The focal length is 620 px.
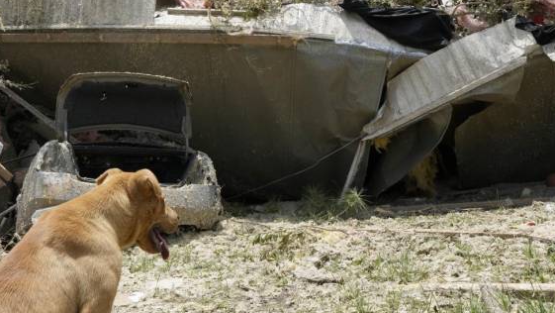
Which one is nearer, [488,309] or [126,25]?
[488,309]

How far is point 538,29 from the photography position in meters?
7.96

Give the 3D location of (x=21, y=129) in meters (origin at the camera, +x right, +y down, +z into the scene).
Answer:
(-3.72, -0.40, 8.65)

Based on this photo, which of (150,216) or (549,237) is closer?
(150,216)

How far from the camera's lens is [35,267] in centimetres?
245

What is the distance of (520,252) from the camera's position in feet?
16.4

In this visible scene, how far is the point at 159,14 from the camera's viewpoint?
8144mm

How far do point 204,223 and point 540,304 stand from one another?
389 centimetres

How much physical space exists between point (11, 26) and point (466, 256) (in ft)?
20.9

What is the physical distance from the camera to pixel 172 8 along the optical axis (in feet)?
27.3

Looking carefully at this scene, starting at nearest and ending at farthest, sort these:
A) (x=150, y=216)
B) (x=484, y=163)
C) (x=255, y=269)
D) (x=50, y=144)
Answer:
(x=150, y=216)
(x=255, y=269)
(x=50, y=144)
(x=484, y=163)

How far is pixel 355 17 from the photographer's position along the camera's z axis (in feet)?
27.6

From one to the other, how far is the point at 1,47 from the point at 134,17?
1.92m

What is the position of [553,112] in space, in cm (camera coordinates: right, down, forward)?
(361, -58, 879)

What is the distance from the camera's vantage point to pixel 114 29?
7789 millimetres

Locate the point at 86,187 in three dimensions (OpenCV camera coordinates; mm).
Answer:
(-1877, 304, 5917)

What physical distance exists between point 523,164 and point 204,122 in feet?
14.9

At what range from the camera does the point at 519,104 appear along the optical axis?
8.70m

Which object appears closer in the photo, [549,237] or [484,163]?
[549,237]

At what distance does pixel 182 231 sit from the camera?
663cm

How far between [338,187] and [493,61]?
252 cm

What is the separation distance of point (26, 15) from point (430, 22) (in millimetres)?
5330

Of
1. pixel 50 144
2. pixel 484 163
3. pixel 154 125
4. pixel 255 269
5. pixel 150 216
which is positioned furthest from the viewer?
pixel 484 163
